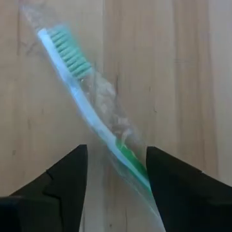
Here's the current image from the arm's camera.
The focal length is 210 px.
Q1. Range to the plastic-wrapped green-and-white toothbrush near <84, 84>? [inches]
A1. Approximately 4.1in.

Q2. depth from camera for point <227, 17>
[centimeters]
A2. Approximately 13.2cm.

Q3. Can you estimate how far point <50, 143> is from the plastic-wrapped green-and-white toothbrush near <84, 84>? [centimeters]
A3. Approximately 3.3cm.

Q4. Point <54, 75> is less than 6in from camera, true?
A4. Yep.

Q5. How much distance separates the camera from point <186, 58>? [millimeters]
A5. Approximately 121mm.

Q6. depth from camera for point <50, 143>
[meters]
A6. Approximately 0.099m.

